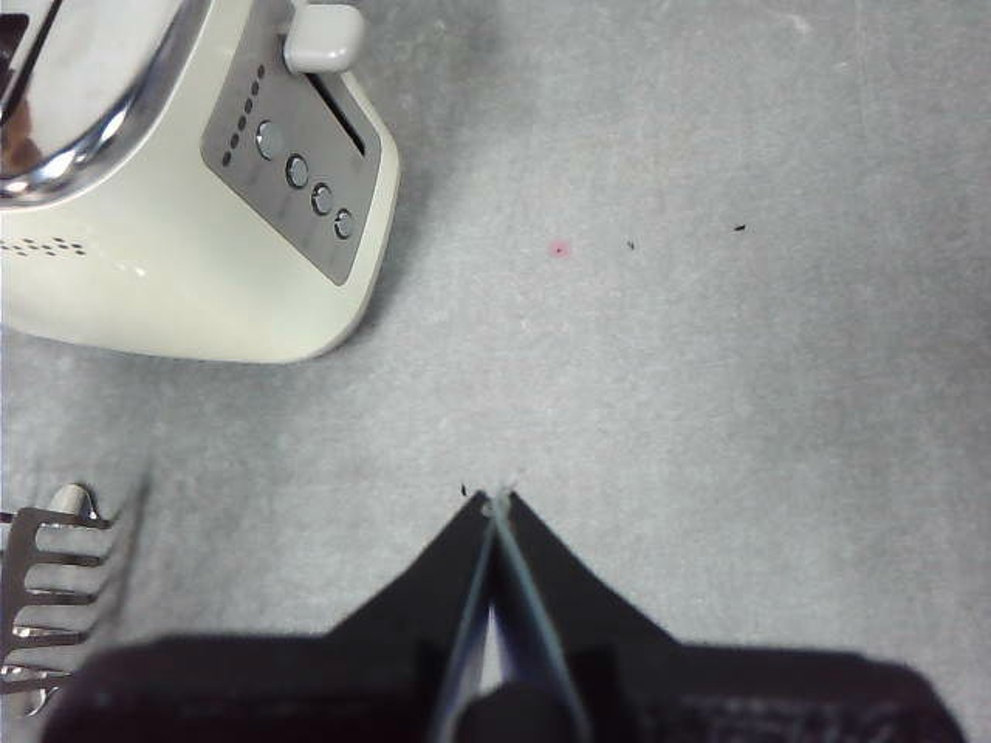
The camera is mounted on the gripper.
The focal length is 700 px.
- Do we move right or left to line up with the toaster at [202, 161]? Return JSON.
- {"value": "left"}
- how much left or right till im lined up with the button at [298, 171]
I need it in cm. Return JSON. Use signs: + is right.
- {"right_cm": -8.4}
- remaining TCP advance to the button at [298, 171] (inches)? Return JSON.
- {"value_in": 7.0}
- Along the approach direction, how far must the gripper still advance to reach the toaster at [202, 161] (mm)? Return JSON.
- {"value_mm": 131}
